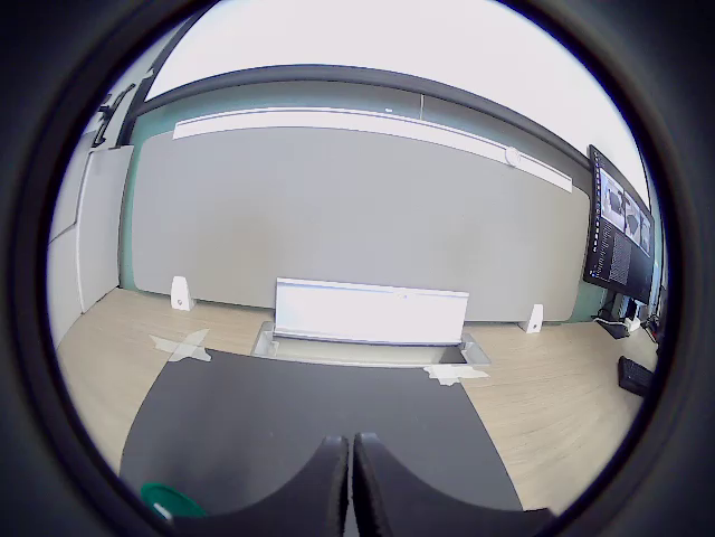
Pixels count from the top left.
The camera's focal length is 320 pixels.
Give me the depth of the spot at pixel <458, 197>. Measure in mm. Return JSON.

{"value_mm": 477}

How far is the spot at pixel <541, 196> located from the spot at pixel <530, 210> (mm)? Return JSON.

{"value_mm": 46}

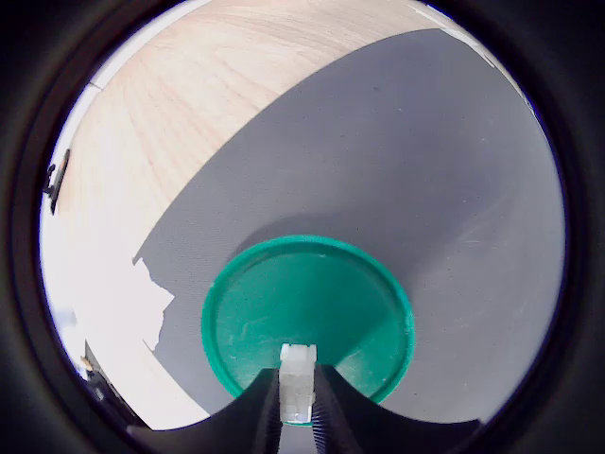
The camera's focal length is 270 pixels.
Give me the depth of the spot at pixel <146, 340>. Measure in mm. Return JSON.

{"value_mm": 109}

How far is the spot at pixel <466, 173> located from the spot at pixel <146, 340> (mm)? Return JSON.

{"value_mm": 188}

